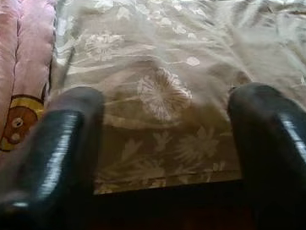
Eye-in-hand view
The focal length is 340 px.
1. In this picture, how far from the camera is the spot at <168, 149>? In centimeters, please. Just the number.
55
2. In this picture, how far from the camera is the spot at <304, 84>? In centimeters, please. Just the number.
62
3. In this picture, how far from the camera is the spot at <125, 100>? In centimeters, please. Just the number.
51
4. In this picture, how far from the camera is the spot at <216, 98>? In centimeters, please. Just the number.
54
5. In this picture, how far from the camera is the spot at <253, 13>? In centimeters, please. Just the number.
76
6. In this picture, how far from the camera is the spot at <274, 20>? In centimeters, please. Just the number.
76
